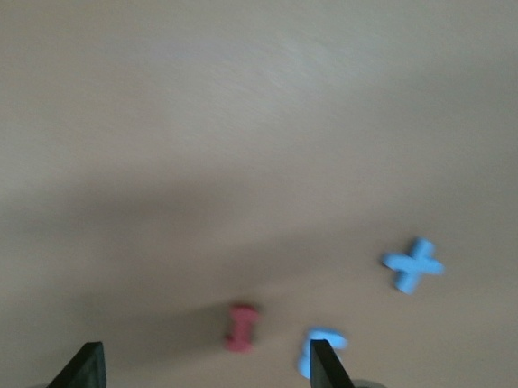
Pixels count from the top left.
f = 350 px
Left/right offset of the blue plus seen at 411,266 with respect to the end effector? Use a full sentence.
Measured left/right from the fingertips, the blue plus seen at 411,266 sits 5.1 inches to the right.
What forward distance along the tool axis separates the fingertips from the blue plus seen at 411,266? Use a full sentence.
The gripper's remaining advance to be level with the blue plus seen at 411,266 is 2.7 inches.
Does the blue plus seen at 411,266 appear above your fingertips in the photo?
Yes.
